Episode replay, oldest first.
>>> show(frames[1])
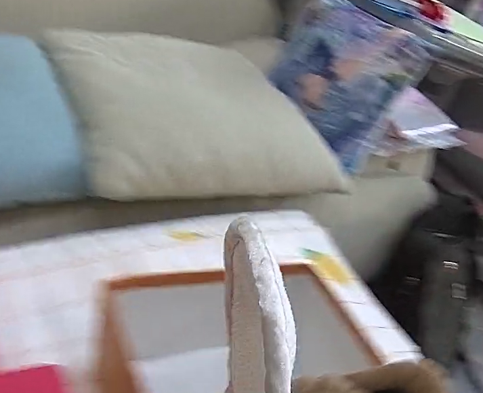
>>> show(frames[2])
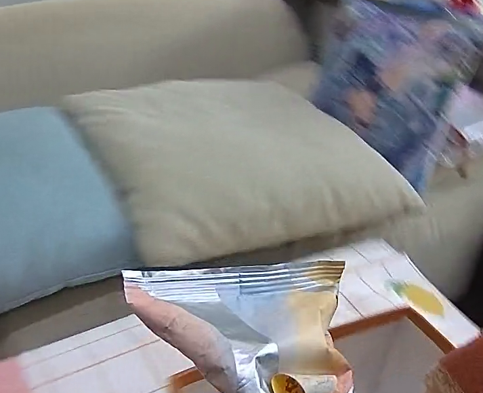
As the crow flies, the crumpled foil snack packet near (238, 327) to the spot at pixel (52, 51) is 1111 mm.
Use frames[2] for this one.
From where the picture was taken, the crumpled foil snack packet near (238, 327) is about 129 mm away.
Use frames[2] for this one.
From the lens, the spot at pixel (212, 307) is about 135 mm away.
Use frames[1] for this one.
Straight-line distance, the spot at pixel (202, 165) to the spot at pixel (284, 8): 1064 mm.
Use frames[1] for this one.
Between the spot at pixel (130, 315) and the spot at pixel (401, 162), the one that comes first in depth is the spot at pixel (130, 315).
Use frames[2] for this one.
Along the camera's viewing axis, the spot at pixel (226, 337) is 124 mm out.
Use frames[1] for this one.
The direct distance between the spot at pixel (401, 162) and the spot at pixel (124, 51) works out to 618 mm.
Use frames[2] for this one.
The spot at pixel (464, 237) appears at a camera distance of 918 mm.
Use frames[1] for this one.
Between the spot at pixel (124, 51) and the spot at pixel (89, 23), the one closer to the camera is the spot at pixel (124, 51).
